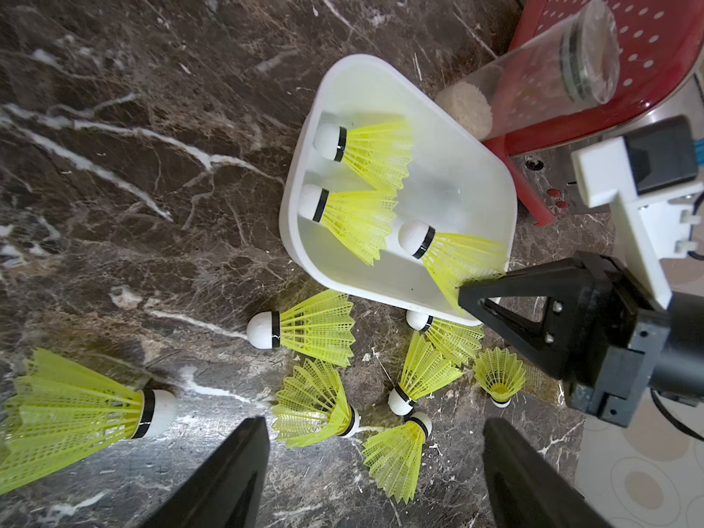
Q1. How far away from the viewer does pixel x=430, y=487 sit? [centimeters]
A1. 36.5

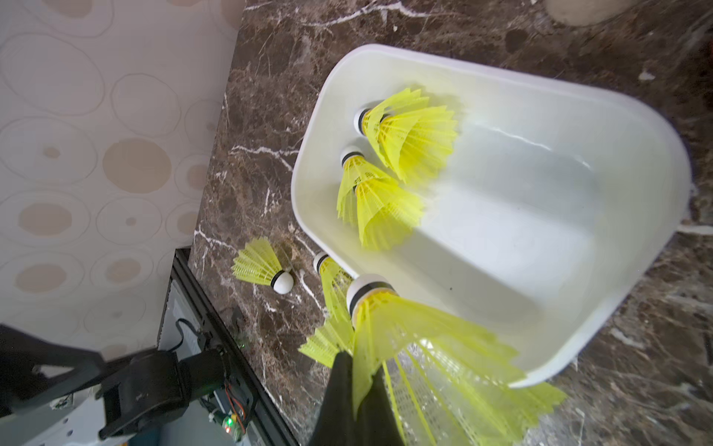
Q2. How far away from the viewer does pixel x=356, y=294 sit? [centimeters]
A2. 11.6

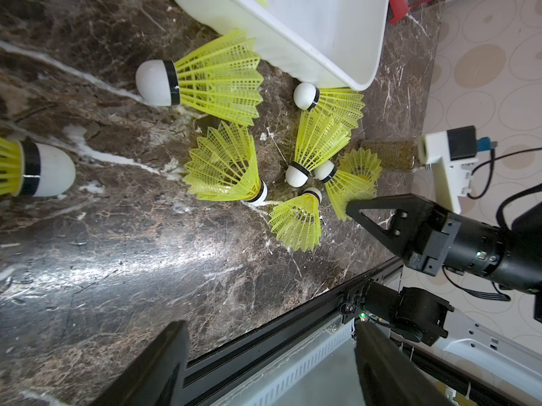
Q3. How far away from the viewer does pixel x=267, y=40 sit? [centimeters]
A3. 17.3

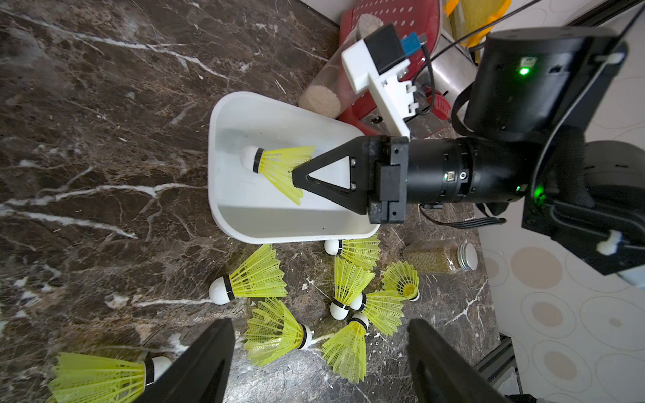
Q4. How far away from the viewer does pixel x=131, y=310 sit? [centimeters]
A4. 21.3

